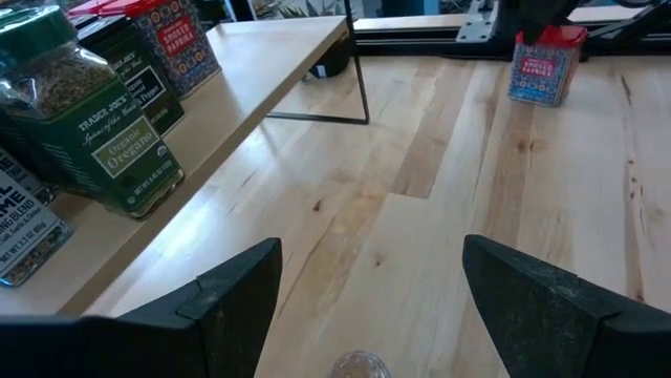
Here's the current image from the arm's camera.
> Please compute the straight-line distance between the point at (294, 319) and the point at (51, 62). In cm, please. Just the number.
24.1
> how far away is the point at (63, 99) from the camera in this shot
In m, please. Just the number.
0.152
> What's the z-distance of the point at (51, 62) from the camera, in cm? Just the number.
14.8
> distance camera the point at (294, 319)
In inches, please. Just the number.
11.7
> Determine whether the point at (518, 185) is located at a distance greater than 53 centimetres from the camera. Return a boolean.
false
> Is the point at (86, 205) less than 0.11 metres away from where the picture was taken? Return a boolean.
false
